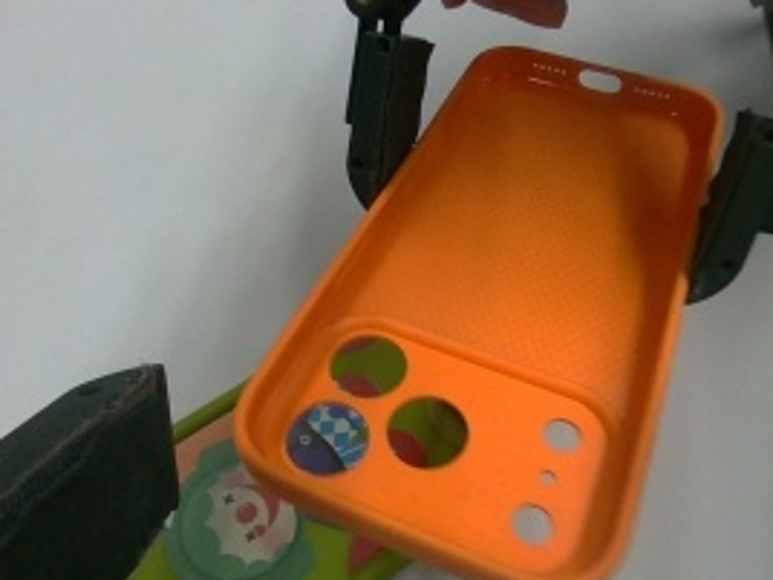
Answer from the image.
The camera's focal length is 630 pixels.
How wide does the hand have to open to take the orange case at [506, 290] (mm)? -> Roughly 77 mm.
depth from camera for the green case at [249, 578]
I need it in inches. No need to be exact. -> It's about 7 in away.
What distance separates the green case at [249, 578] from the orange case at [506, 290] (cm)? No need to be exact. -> About 10 cm, straight-line.
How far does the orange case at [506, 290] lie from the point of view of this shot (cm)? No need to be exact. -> 15 cm or so.
